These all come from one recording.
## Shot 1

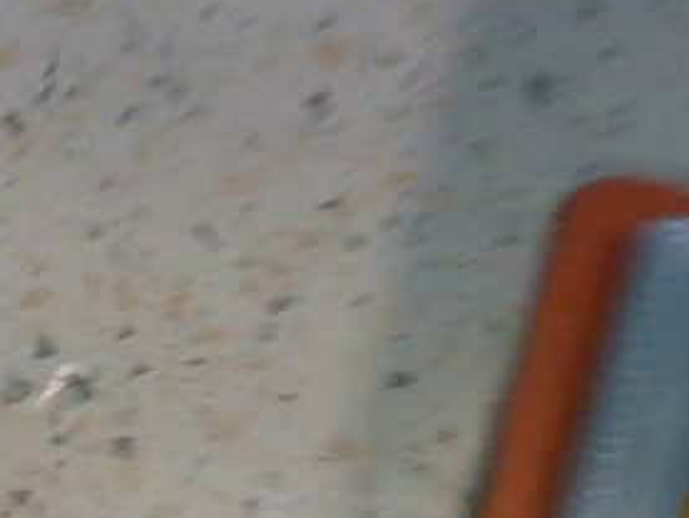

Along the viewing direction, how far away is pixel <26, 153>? 11.1 centimetres
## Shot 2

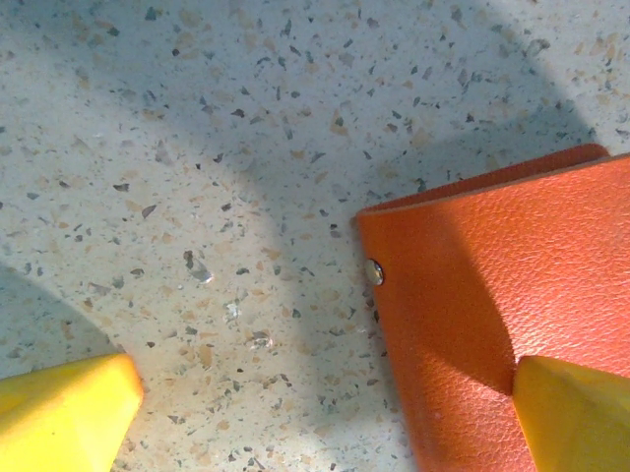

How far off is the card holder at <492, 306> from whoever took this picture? 8.6 centimetres
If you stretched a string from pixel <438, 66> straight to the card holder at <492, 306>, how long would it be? 5.8 centimetres
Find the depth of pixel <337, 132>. 9.0 centimetres
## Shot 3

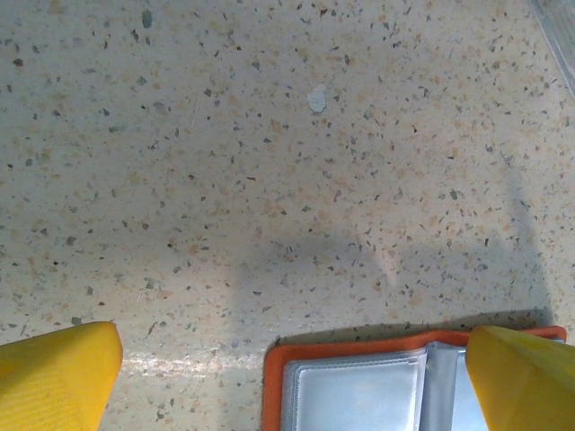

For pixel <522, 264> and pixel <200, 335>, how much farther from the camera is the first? 3.4 centimetres
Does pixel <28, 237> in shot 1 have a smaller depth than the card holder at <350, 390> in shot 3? Yes
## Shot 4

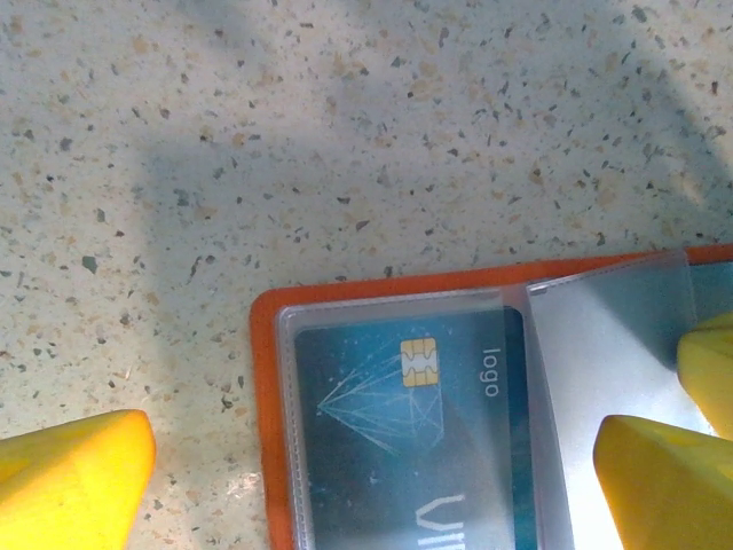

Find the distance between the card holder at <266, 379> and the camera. 11.2 centimetres
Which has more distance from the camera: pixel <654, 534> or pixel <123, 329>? Pixel <123, 329>
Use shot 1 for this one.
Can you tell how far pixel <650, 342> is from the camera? 13.3 centimetres
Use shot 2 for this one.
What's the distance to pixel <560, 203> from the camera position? 8.4 centimetres
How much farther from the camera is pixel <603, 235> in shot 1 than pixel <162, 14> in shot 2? 4.9 centimetres
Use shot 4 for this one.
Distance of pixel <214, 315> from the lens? 11.1 centimetres
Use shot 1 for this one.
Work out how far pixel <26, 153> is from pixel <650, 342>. 8.3 centimetres
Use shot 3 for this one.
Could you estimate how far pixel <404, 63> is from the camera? 13.9 centimetres
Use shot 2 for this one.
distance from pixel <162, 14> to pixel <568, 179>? 9.5 centimetres
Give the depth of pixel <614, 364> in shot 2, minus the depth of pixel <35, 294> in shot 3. -2.1 centimetres
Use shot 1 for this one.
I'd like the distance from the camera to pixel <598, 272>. 13.0 centimetres
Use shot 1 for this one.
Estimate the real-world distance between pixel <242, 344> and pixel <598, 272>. 4.6 centimetres
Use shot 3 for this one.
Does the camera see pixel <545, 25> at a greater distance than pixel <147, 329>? Yes
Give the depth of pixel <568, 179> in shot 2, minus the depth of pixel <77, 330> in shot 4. -2.5 centimetres
